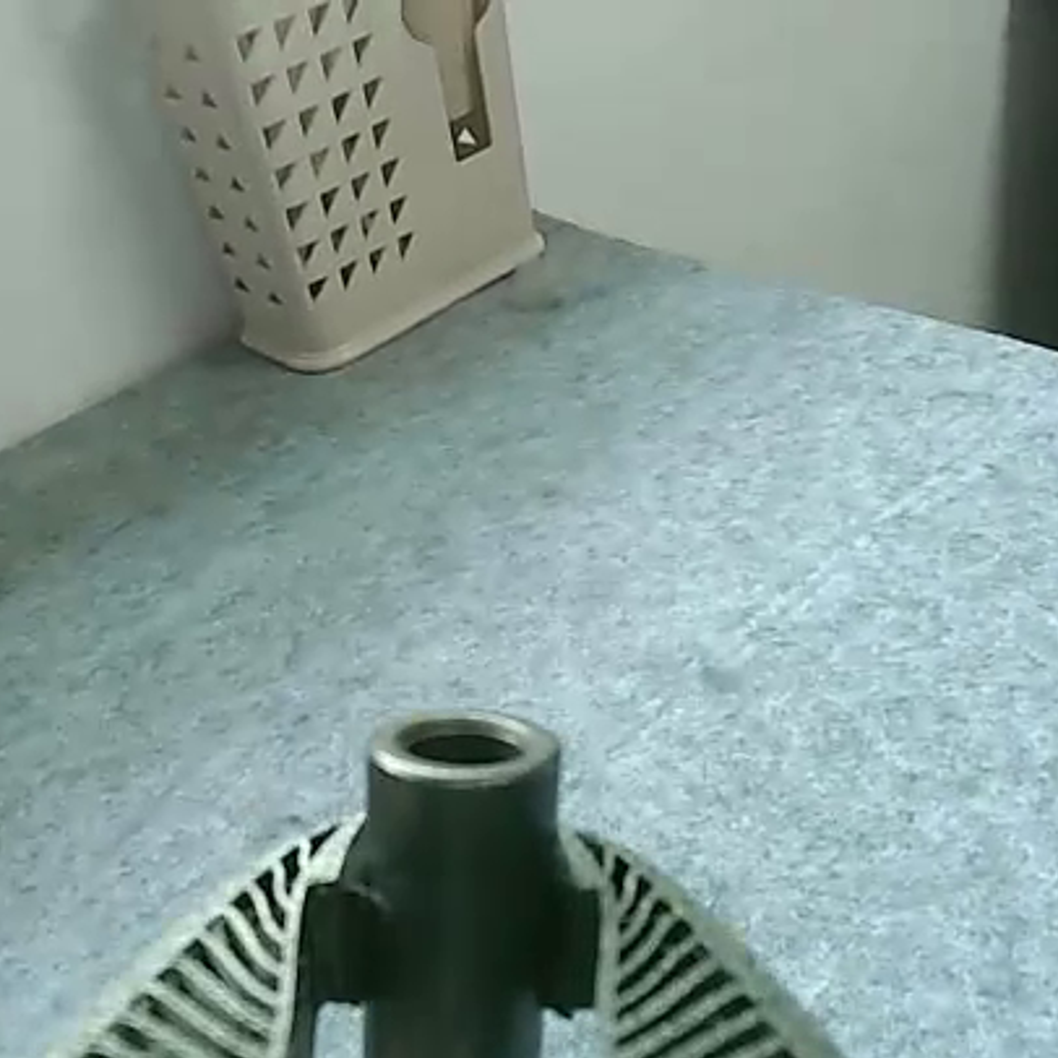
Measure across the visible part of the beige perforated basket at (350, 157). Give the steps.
Physical size: about 14.4 cm
Opposite edges: (196, 192), (520, 139)
Apparent size = sqrt((520 - 196)^2 + (192 - 139)^2) = 328 px
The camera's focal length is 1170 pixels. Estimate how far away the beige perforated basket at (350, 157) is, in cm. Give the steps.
Depth = focal length * physical size / apparent size = 1170 * 14.4 / 328 = 51.4 cm
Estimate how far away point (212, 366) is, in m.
0.522
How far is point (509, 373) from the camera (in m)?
0.482
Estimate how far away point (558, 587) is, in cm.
37.0
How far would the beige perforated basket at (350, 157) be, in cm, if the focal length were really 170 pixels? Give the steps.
Depth = focal length * physical size / apparent size = 170 * 14.4 / 328 = 7.5 cm
